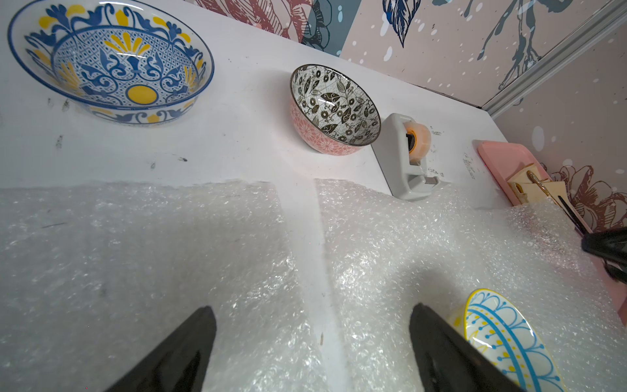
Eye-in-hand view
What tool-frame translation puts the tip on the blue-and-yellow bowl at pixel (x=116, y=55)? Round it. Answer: The fingertips need to go 18 centimetres left, 10 centimetres up and 17 centimetres forward.
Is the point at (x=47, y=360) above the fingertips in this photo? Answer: No.
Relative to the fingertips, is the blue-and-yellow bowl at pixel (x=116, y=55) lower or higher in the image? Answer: The blue-and-yellow bowl at pixel (x=116, y=55) is higher in the image.
